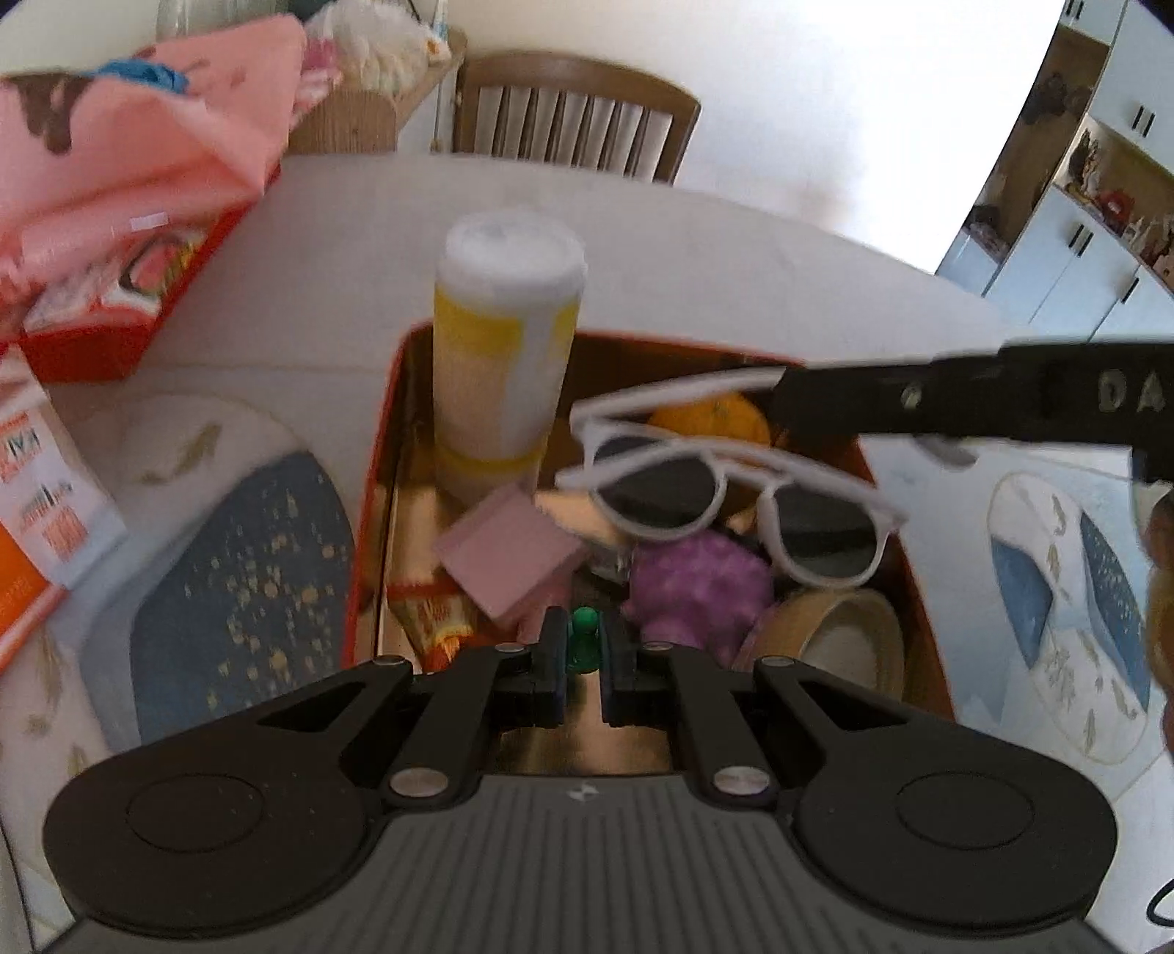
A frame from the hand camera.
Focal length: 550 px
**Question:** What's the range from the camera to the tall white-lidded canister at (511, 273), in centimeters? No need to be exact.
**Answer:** 14

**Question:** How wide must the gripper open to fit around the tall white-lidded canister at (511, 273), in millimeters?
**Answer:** 41

